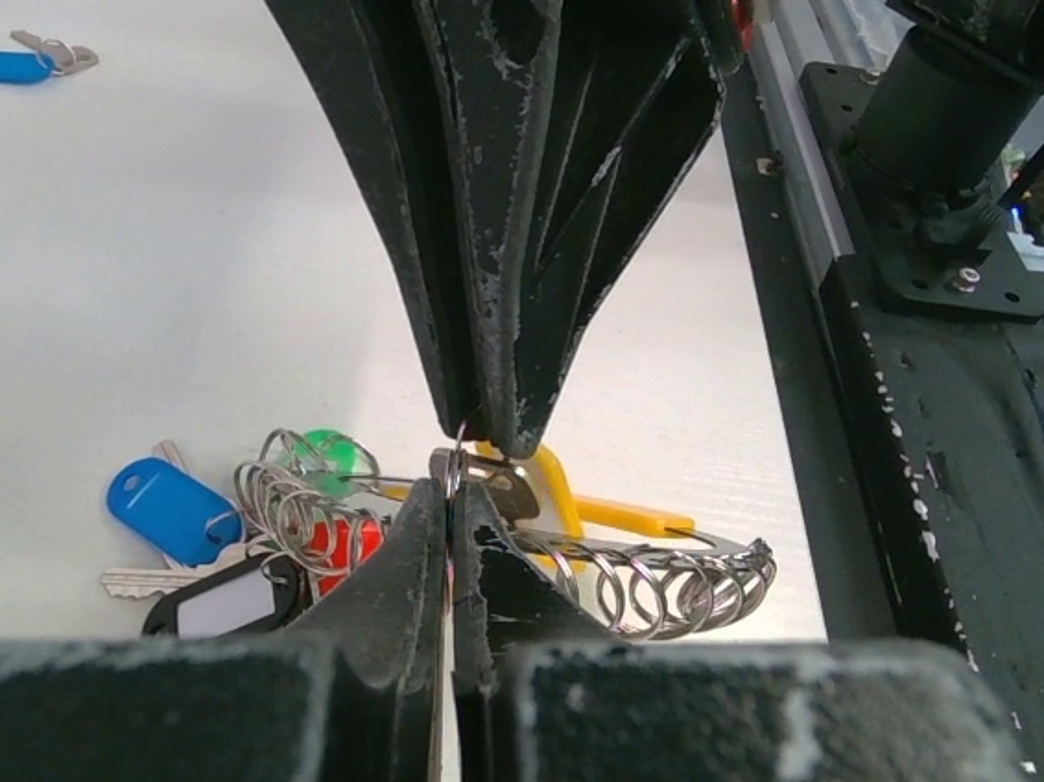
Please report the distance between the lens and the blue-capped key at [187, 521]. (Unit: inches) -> It's roughly 9.0 in from the lens.
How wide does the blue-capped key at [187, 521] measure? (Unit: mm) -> I'd estimate 21 mm.
